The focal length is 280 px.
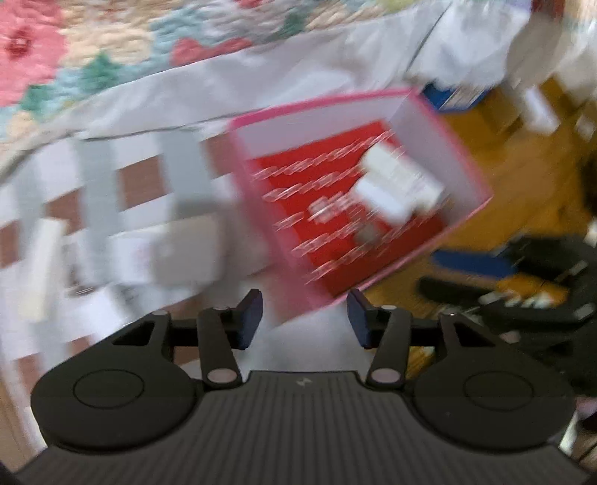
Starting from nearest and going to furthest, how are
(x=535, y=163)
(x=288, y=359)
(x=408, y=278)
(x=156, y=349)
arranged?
(x=156, y=349) < (x=288, y=359) < (x=408, y=278) < (x=535, y=163)

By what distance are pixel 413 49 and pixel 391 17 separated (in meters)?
0.101

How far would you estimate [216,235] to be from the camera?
0.311 meters

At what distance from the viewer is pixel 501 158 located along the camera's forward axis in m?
0.555

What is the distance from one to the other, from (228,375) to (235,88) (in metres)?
0.371

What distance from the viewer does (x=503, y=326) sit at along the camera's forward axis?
109 mm

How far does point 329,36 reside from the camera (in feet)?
1.059

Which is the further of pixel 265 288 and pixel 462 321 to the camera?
pixel 265 288

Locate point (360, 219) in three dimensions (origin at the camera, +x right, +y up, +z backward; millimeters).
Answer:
(76, 15, -352)

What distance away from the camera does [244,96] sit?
1.173 feet

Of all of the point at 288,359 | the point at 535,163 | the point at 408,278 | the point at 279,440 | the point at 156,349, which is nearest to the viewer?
the point at 279,440

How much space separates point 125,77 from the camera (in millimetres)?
261

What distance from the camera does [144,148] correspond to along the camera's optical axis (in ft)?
1.140

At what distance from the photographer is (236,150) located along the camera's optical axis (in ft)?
0.864

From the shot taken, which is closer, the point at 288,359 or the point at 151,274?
the point at 151,274

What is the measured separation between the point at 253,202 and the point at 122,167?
223 mm

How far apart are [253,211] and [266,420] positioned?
26.1cm

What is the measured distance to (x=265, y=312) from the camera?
12.31 inches

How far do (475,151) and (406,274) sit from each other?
0.384 m

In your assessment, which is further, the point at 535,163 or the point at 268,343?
the point at 535,163

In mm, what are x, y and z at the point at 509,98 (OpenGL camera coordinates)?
(549, 349, -519)

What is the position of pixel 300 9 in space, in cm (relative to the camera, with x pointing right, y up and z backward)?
(0.0, 26.1, -25.4)

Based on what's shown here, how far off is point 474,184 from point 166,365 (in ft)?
1.332
